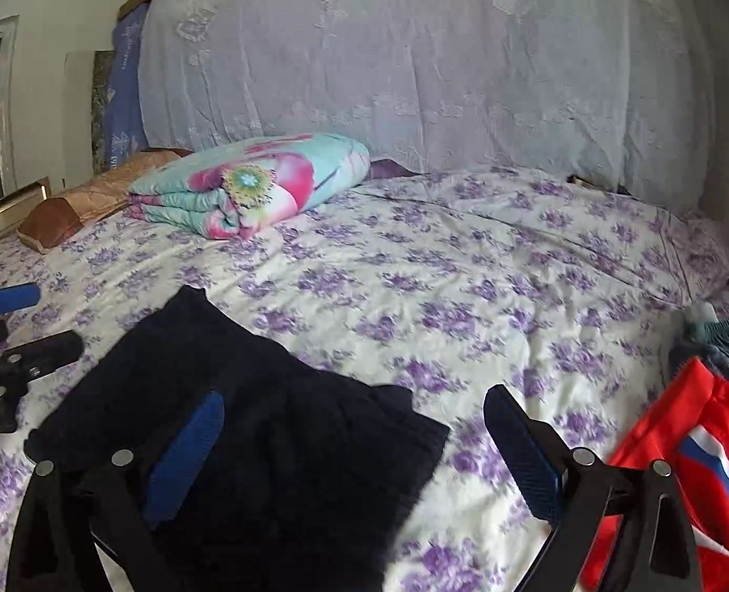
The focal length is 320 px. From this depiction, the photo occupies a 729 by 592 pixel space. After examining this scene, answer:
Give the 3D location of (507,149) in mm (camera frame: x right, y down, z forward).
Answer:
(301, -306, 582)

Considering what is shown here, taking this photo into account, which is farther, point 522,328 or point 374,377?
point 522,328

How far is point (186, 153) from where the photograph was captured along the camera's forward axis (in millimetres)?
830

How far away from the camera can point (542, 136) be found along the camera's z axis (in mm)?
525

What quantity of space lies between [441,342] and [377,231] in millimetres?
309

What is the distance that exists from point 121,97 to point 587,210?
5.736 ft

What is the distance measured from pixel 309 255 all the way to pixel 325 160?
0.27 metres

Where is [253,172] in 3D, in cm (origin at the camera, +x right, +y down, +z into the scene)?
(-17.9, -20.1, 47.8)

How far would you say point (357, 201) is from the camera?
0.66 m

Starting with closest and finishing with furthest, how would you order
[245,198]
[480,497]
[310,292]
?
1. [480,497]
2. [310,292]
3. [245,198]

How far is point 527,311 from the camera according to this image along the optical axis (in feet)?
1.20

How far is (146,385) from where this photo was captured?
0.671 ft

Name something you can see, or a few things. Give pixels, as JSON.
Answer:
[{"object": "pants", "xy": [291, 414]}, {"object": "red garment", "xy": [711, 456]}]

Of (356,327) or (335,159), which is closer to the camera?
(356,327)

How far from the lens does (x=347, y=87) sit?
2.208 feet

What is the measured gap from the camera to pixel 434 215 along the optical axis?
0.59 m

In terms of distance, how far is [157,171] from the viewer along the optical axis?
0.59 m

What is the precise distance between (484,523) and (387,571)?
0.07m
